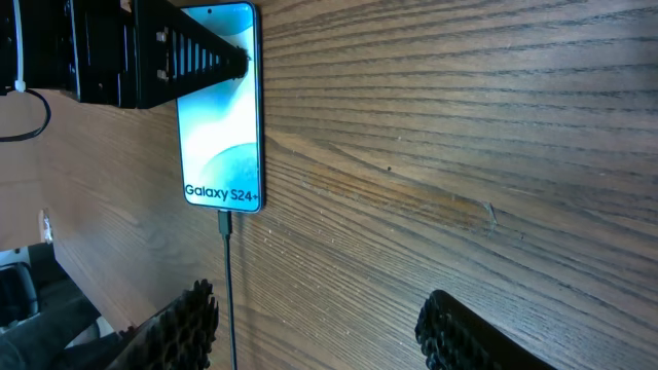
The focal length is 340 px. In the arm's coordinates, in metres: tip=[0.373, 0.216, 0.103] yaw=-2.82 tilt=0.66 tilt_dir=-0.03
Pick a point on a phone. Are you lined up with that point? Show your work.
Phone: at (220, 111)
Going straight down, the gripper lands at: (448, 212)
Gap right in the image ≈ -0.180 m
Gap up in the image ≈ 0.054 m
Image right, in the arm's axes = (cos(yaw), sin(yaw)) = (cos(-2.82), sin(-2.82)) = (-0.949, -0.316)
Image up, in the arm's axes = (-sin(yaw), cos(yaw)) = (0.316, -0.949)
Move = gap right × image right + gap up × image up = -0.180 × (-0.949, -0.316) + 0.054 × (0.316, -0.949) = (0.188, 0.006) m
New position = tip + move = (0.373, 0.216) + (0.188, 0.006) = (0.561, 0.222) m
Distance to move = √(0.188² + 0.006²) = 0.188 m
Lined up (within 0.02 m)? 0.188 ≥ 0.02, so no
